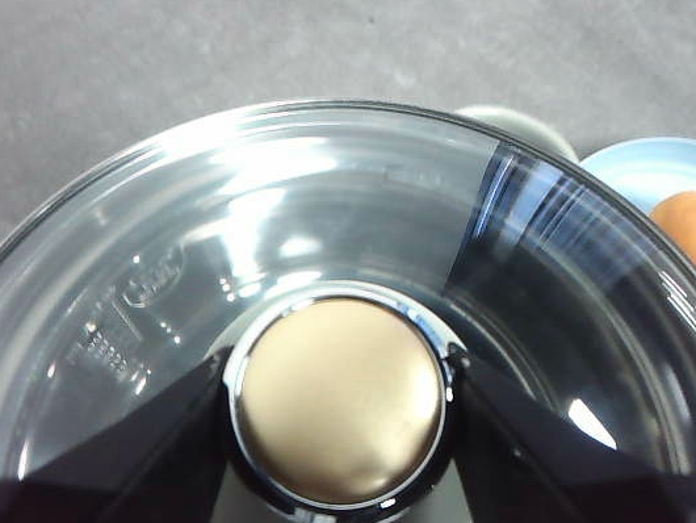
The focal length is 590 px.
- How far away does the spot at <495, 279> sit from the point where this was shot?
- 18.5 cm.
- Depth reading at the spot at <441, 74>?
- 42.1 cm.
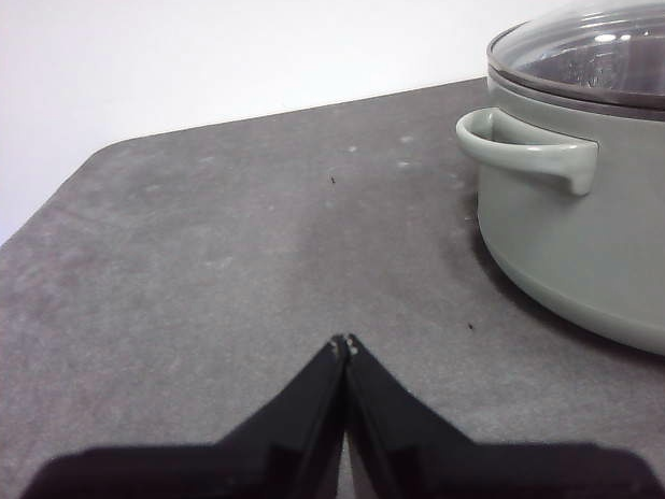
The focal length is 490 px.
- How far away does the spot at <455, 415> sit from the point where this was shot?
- 24.9 cm.
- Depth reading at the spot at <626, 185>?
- 20.5 cm.
